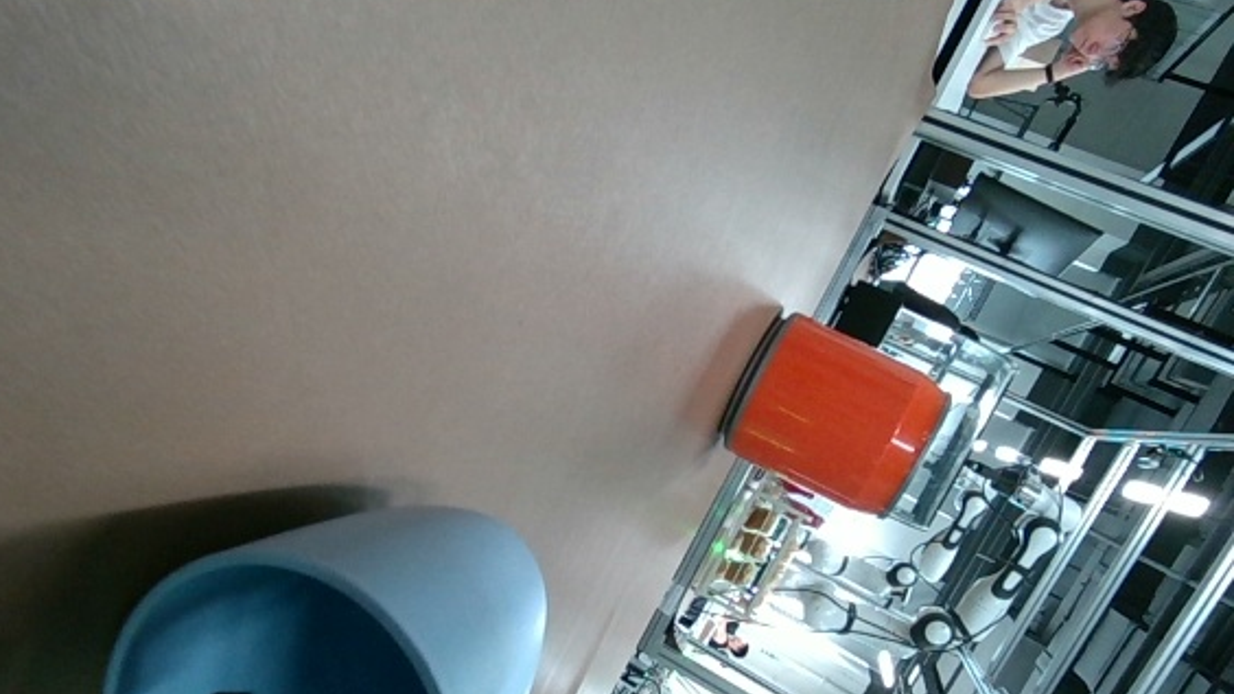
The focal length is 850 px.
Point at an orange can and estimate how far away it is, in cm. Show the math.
Pixel: (828, 412)
Edge pixels: (799, 483), (868, 346)
Apparent size = √((868 − 799)² + (483 − 346)²) = 153 px
Physical size ≈ 17.4 cm
Distance from the camera = focal length × physical size ÷ apparent size = 850 × 17.4 ÷ 153 = 96.7 cm
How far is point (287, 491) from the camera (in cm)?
20.4
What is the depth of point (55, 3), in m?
0.102
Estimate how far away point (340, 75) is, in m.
0.152
